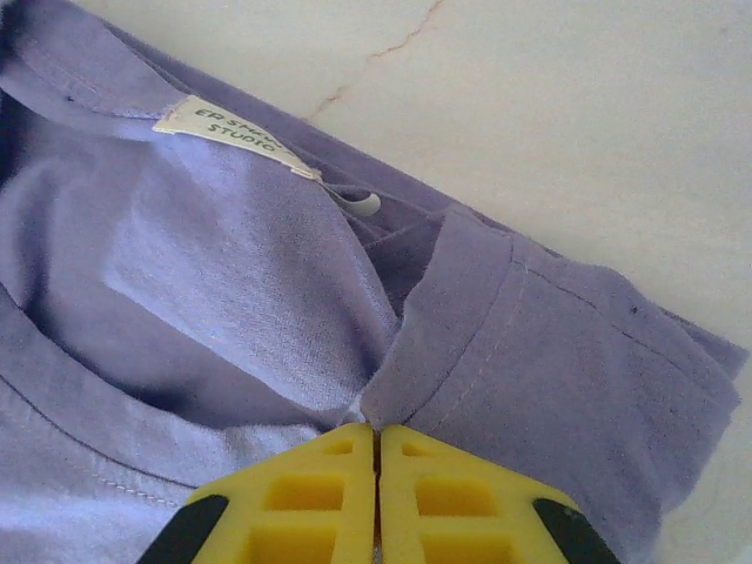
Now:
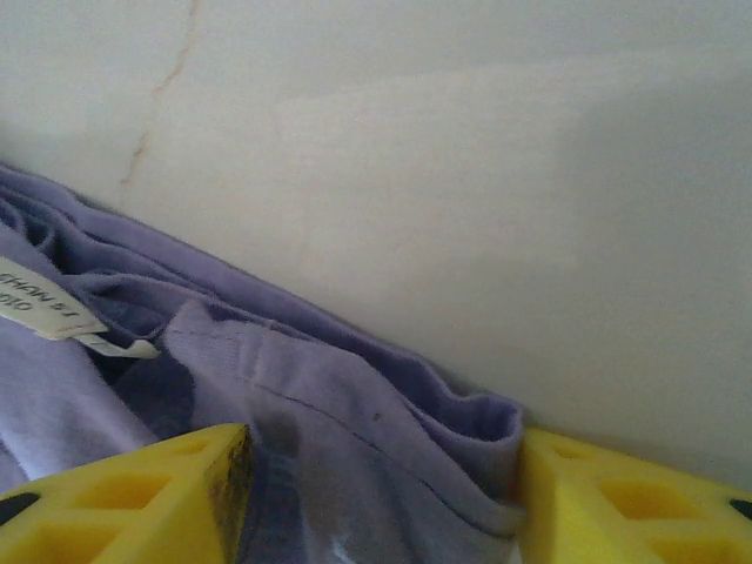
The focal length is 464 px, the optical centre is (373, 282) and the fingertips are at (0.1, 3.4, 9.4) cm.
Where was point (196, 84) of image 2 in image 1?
[415, 59]
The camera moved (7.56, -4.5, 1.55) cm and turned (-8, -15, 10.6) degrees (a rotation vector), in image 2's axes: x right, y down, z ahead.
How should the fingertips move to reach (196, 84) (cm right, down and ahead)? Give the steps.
Match in image 1: (415, 59)
Lens distortion: small
With the camera's turn undone = (415, 59) rotated by (8, 15, -10.6) degrees = (497, -58)
Shift in x = 497 − 196 = 301 px
Pixels from centre = 497 − 373 = 124 px
Depth = (focal length × move right − pixels from centre × move ahead) ÷ shift = (464 × 7.56 − 124 × 1.55) ÷ 301 = (3507.84 − 192.2) ÷ 301 = 3315.64 ÷ 301 = 11.0 cm
Right of the camera = (x − centre x) × depth ÷ focal length = (196 − 373) × 11.0 ÷ 464 = -4.2 cm
Down from the camera = (y − centre y) × depth ÷ focal length = (84 − 282) × 11.0 ÷ 464 = -4.7 cm
Offset = (right, down, depth) − fingertips = (-4.2, -4.7, 11.0) − (0.1, 3.4, 9.4) = (-4.3, -8.1, 1.6) cm
Would the fingertips close on that exact spot? no
